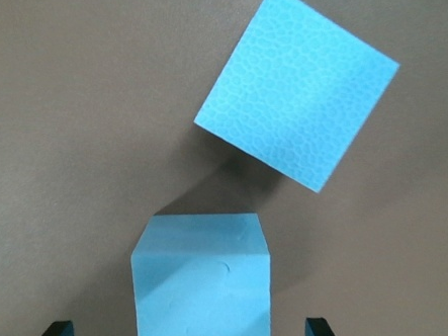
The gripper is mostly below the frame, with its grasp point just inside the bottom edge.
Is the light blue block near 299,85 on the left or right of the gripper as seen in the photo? Right, that's it.
